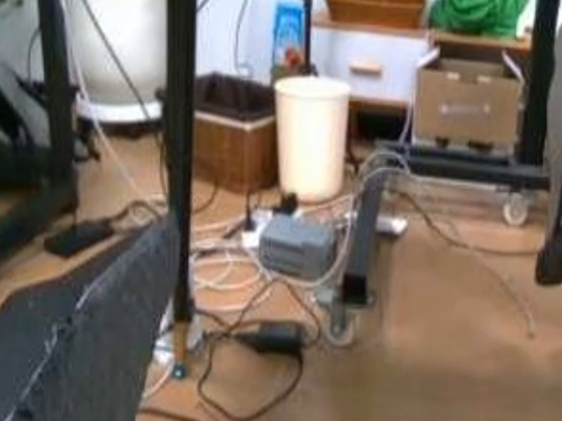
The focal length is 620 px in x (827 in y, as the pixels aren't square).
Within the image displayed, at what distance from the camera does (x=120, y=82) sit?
247.2 cm

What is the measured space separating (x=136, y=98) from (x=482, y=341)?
1.64 m

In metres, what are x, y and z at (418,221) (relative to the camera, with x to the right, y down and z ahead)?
(0.434, 0.026, 1.892)

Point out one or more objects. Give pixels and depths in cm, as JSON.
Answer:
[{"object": "brown box", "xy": [465, 101], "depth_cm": 207.1}]

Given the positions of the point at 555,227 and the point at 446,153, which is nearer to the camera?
the point at 555,227

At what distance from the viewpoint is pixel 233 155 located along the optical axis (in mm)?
2056

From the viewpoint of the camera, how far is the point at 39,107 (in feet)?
6.73

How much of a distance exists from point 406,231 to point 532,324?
51.2 centimetres

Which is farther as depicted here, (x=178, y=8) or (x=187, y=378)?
(x=187, y=378)

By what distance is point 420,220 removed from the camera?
75.23 inches

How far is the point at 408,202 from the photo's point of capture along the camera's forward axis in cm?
201.9

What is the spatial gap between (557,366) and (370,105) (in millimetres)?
1311

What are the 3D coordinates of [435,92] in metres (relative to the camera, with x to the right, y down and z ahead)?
(0.541, -0.308, 2.093)

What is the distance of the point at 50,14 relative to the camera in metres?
1.79

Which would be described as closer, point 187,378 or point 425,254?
point 187,378

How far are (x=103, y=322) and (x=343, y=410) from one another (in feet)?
3.68

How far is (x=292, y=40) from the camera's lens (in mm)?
2526

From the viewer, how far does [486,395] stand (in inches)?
46.74
